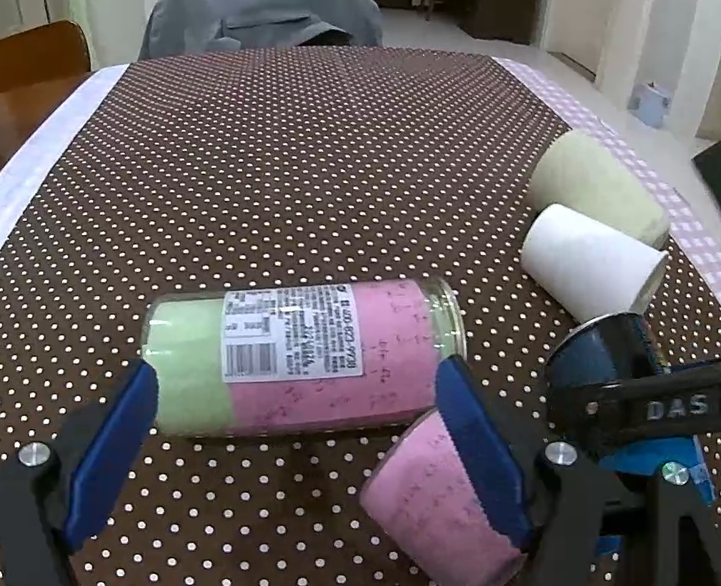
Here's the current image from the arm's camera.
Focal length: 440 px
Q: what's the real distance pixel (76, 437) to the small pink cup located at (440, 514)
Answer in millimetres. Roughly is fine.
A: ~122 mm
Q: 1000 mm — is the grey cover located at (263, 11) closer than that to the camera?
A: yes
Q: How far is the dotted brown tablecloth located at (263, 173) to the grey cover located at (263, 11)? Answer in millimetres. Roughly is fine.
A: Estimated: 621 mm.
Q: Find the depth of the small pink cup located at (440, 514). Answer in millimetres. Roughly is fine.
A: 143 mm from the camera.
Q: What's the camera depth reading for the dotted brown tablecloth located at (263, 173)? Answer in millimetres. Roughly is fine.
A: Approximately 361 mm.
